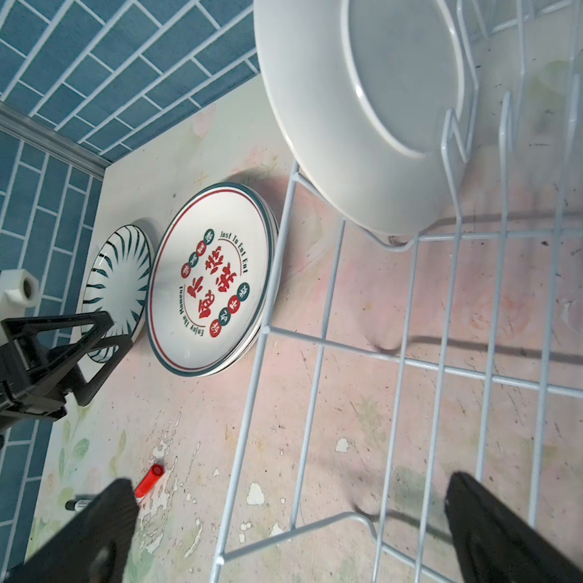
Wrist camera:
Prompt: For the gripper to line up with the plate at (364, 76), what vertical move in the gripper's frame is needed?
Response: Up by 11.0 centimeters

Prompt: What left-right shift would put the TCP in line with the plate at (364, 76)?
Response: Right by 4.2 centimeters

Prompt: Give me the range from the camera to the plate at (364, 76).
Response: 16.7 centimeters

